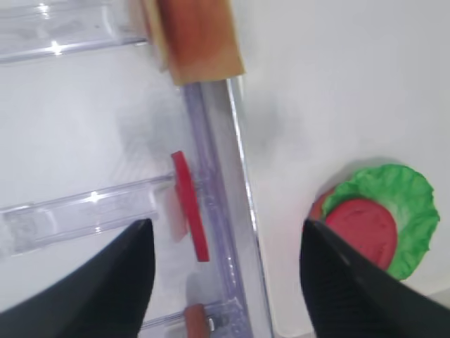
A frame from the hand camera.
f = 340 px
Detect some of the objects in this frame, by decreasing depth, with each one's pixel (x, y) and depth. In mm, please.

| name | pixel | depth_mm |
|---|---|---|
| green toy lettuce | [404, 191] | 312 |
| red flat plastic piece | [365, 224] | 305 |
| red flat plastic piece | [195, 317] | 287 |
| clear plastic organizer | [91, 126] | 264 |
| red flat plastic piece | [185, 191] | 216 |

